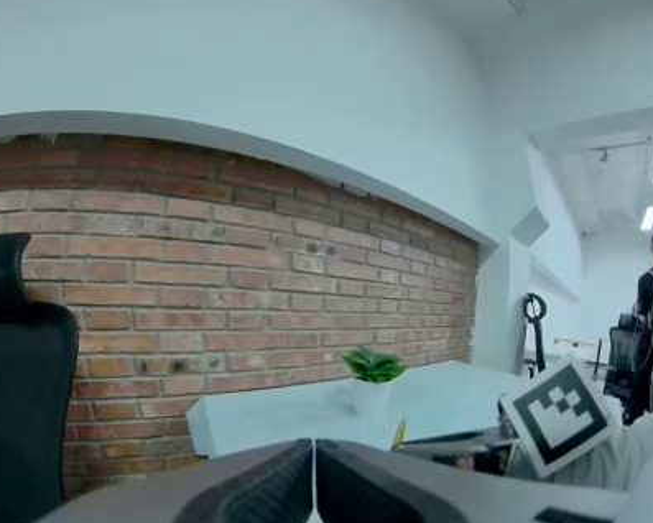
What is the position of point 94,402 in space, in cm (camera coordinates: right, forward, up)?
(-57.5, 40.2, -31.2)

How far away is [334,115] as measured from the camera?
731 mm

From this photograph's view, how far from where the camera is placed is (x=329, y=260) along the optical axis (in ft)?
2.70

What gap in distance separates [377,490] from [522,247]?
5.966 ft

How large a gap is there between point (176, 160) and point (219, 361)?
55.4cm

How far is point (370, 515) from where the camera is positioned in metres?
0.05

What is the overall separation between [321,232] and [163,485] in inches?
31.11

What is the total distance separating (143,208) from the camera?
21.64 inches

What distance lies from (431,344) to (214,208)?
1.06 meters

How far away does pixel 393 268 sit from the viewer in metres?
0.98

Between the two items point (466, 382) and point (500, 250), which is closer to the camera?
point (466, 382)

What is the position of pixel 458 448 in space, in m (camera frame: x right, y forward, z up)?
(0.106, 0.145, -0.140)

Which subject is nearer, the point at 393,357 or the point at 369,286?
the point at 393,357

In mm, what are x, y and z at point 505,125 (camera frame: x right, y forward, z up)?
(1128, 1372, 922)

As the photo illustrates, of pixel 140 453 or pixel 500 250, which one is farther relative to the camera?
pixel 500 250

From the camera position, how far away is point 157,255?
55.2cm

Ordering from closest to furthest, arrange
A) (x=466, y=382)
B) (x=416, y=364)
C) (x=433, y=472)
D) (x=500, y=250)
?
(x=433, y=472), (x=466, y=382), (x=416, y=364), (x=500, y=250)

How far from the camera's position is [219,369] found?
588 millimetres

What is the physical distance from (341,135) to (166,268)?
23.98 inches

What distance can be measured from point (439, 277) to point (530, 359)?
43.13 inches

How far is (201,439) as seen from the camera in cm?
49.3

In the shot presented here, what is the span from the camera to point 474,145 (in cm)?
125.1

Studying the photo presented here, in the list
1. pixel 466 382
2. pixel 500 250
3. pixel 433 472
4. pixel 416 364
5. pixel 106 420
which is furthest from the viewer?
pixel 500 250
